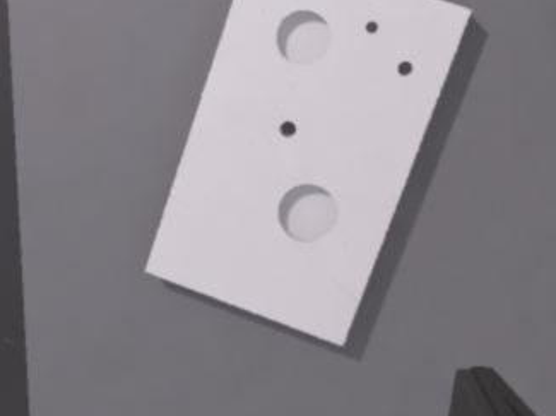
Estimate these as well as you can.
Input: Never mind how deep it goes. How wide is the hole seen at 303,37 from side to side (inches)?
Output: 0.8in
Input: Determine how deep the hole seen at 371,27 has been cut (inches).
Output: 0.3in
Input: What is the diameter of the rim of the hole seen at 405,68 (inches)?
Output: 0.2in
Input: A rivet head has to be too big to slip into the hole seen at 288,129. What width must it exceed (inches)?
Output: 0.3in
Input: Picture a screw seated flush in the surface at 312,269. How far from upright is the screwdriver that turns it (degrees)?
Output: 0 degrees
